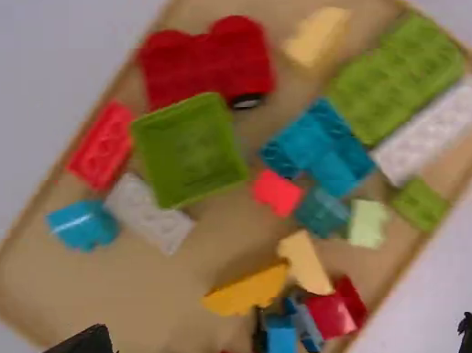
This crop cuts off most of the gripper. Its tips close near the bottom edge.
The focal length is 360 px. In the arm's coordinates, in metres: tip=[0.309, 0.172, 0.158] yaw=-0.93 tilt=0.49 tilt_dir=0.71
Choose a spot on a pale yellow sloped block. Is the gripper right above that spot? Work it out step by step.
Pale yellow sloped block: pixel (304, 262)
Where the gripper would land: (294, 269)
Gap right in the image ≈ 0.007 m
Gap up in the image ≈ 0.005 m
Image right, in the arm's axes = (cos(yaw), sin(yaw)) = (cos(-0.93), sin(-0.93)) = (0.598, -0.802)
Image up, in the arm's axes = (-sin(yaw), cos(yaw)) = (0.802, 0.598)
Move = gap right × image right + gap up × image up = 0.007 × (0.598, -0.802) + 0.005 × (0.802, 0.598) = (0.008, -0.003) m
Target = tip + move = (0.309, 0.172) + (0.008, -0.003) = (0.317, 0.169) m
Distance to move = √(0.008² + (-0.003)²) = 0.009 m
Lined up (within 0.02 m)? 0.009 < 0.02, so yes
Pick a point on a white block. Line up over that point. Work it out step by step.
White block: pixel (435, 127)
Where the gripper would land: (294, 269)
Gap right in the image ≈ 0.103 m
Gap up in the image ≈ 0.101 m
Image right, in the arm's axes = (cos(yaw), sin(yaw)) = (cos(-0.93), sin(-0.93)) = (0.598, -0.802)
Image up, in the arm's axes = (-sin(yaw), cos(yaw)) = (0.802, 0.598)
Move = gap right × image right + gap up × image up = 0.103 × (0.598, -0.802) + 0.101 × (0.802, 0.598) = (0.143, -0.022) m
Target = tip + move = (0.309, 0.172) + (0.143, -0.022) = (0.452, 0.150) m
Distance to move = √(0.143² + (-0.022)²) = 0.145 m
Already lined up (within 0.02 m)? 0.145 ≥ 0.02, so no
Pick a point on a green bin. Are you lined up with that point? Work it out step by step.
Green bin: pixel (188, 150)
Where the gripper would land: (294, 269)
Gap right in the image ≈ -0.071 m
Gap up in the image ≈ 0.082 m
Image right, in the arm's axes = (cos(yaw), sin(yaw)) = (cos(-0.93), sin(-0.93)) = (0.598, -0.802)
Image up, in the arm's axes = (-sin(yaw), cos(yaw)) = (0.802, 0.598)
Move = gap right × image right + gap up × image up = -0.071 × (0.598, -0.802) + 0.082 × (0.802, 0.598) = (0.023, 0.106) m
Target = tip + move = (0.309, 0.172) + (0.023, 0.106) = (0.332, 0.278) m
Distance to move = √(0.023² + 0.106²) = 0.108 m
Lined up (within 0.02 m)? 0.108 ≥ 0.02, so no
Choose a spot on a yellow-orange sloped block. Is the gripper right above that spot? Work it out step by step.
Yellow-orange sloped block: pixel (247, 291)
Where the gripper would land: (294, 269)
Gap right in the image ≈ -0.032 m
Gap up in the image ≈ -0.015 m
Image right, in the arm's axes = (cos(yaw), sin(yaw)) = (cos(-0.93), sin(-0.93)) = (0.598, -0.802)
Image up, in the arm's axes = (-sin(yaw), cos(yaw)) = (0.802, 0.598)
Move = gap right × image right + gap up × image up = -0.032 × (0.598, -0.802) + (-0.015) × (0.802, 0.598) = (-0.031, 0.017) m
Target = tip + move = (0.309, 0.172) + (-0.031, 0.017) = (0.278, 0.189) m
Distance to move = √((-0.031)² + 0.017²) = 0.035 m
Lined up (within 0.02 m)? 0.035 ≥ 0.02, so no
